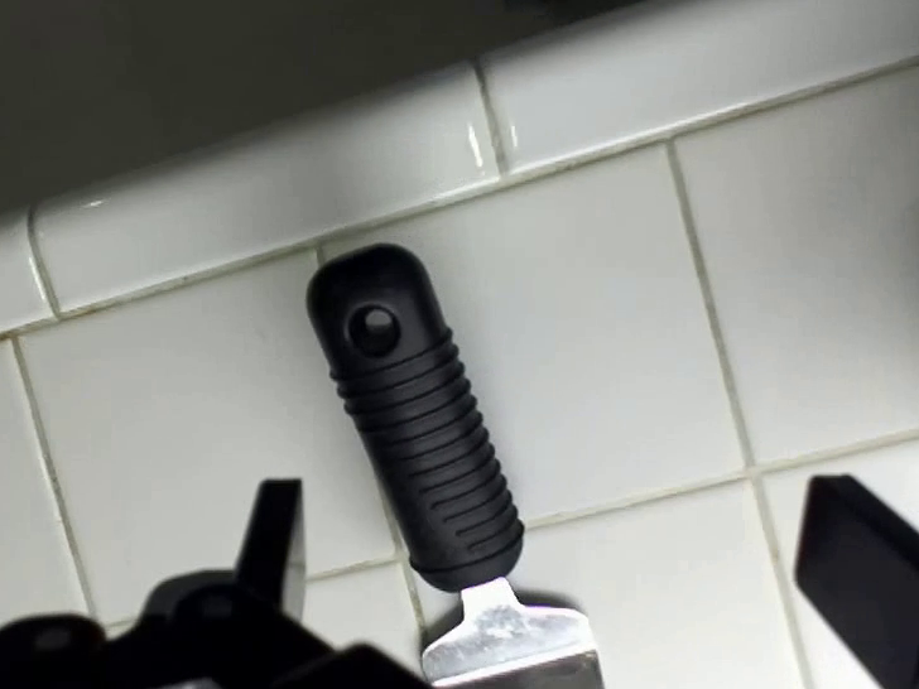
### Check whether the width of the black handle at pixel (370, 295) is under 2 inches. Write 1 for yes and 0 for no.
1

### From this vantage point, how far off is the black handle at pixel (370, 295)?
9.5 inches

### What would the black handle at pixel (370, 295) measure tip to tip?
4.0 inches

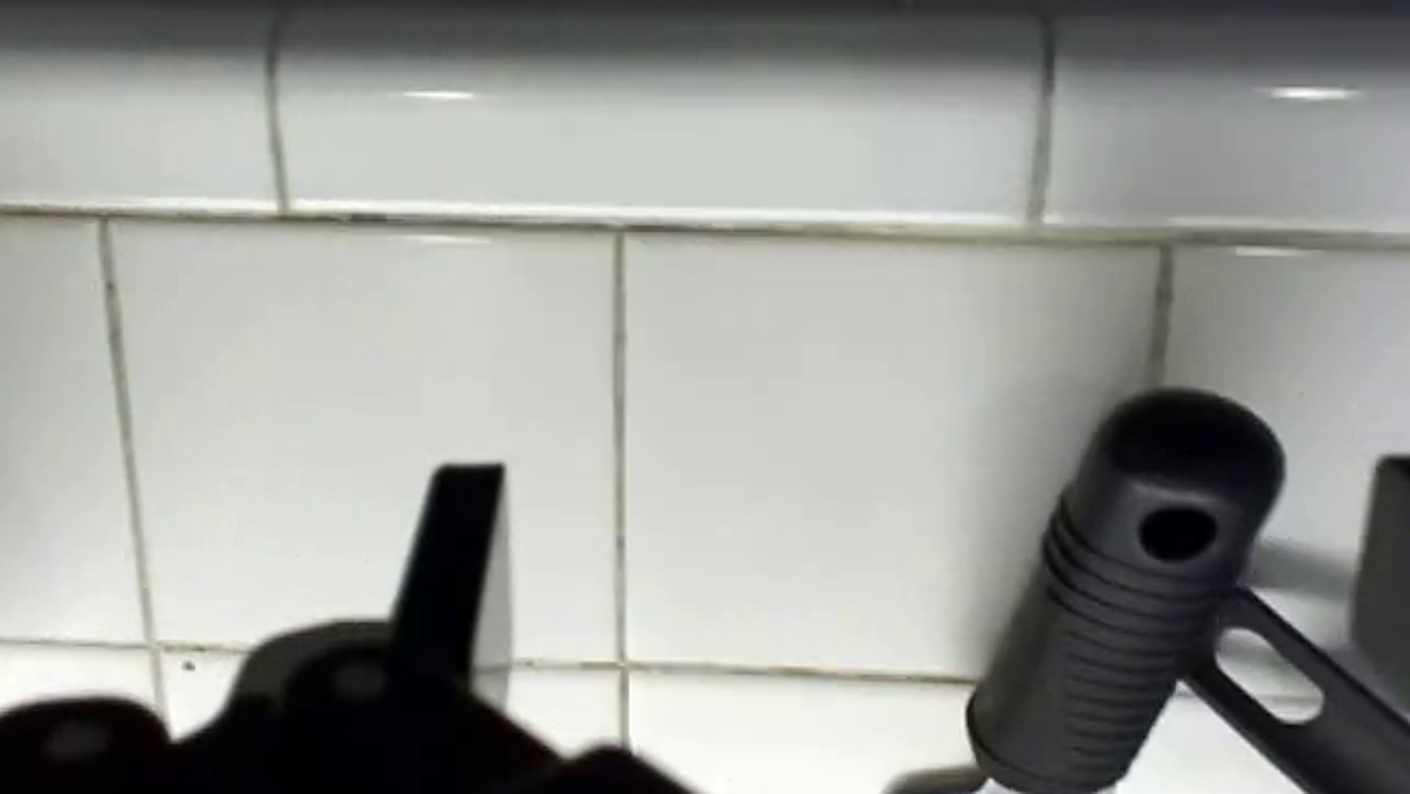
### From this vantage point, how far off is the black handle at pixel (1174, 491)?
11.2 inches

